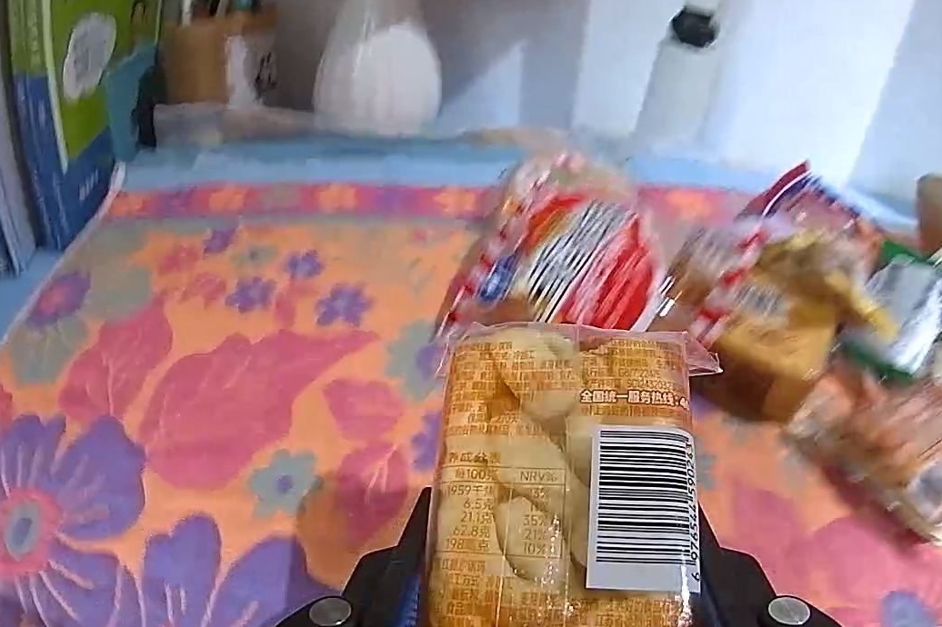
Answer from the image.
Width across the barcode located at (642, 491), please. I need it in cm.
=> 1.8 centimeters
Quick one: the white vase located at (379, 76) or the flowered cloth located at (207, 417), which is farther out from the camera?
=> The white vase
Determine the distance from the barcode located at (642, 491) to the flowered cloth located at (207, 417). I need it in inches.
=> 7.0 inches
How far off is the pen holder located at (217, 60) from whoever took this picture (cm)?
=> 29.7 centimeters
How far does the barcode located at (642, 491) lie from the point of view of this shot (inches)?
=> 3.6 inches
